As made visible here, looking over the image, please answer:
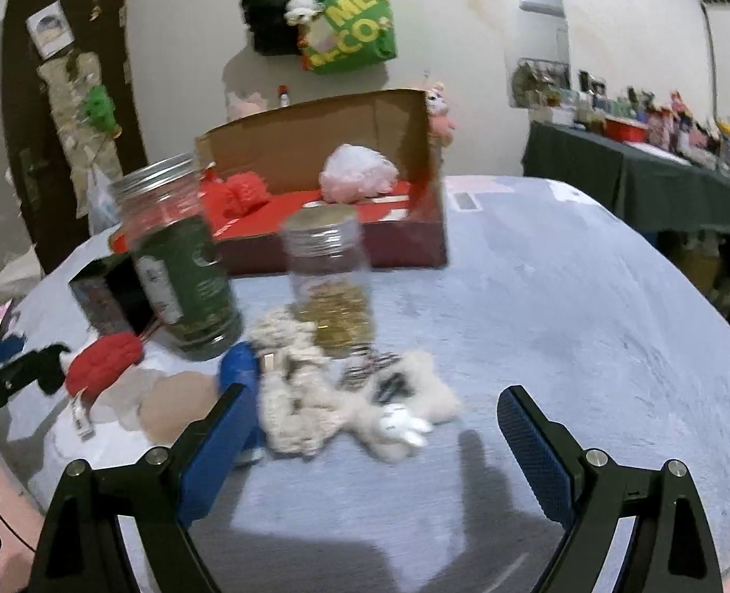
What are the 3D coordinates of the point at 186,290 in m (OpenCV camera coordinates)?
(-0.104, -0.004, 0.170)

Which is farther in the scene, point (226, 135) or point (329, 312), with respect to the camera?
point (226, 135)

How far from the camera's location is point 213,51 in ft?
3.323

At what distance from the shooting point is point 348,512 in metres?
0.106

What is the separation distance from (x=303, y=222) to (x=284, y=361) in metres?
0.070

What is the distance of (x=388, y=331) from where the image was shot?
0.194 meters

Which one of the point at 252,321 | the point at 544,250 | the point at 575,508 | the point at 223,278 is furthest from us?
the point at 544,250

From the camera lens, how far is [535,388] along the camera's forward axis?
0.461 feet

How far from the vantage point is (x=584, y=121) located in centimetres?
86.6

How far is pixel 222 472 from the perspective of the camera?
0.259ft

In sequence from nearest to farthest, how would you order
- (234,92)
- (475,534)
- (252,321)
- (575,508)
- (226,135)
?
(575,508) → (475,534) → (252,321) → (226,135) → (234,92)

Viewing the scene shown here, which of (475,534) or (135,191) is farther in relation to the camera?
(135,191)

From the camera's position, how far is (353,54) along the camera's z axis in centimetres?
87.9

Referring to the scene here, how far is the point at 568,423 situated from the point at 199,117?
1.648 meters

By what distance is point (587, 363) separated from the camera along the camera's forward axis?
14.4 centimetres

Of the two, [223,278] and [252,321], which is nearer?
[223,278]

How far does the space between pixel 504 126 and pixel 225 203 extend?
1.140m

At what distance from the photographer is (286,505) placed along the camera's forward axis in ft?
0.361

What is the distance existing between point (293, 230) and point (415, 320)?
0.307 ft

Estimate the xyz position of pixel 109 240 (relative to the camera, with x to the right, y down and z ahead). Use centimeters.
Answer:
(-28.8, -6.3, 28.0)

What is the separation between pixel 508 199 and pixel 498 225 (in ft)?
0.288

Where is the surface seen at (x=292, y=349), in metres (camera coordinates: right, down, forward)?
(-0.036, 0.026, 0.157)

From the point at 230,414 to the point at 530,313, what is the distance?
0.583ft
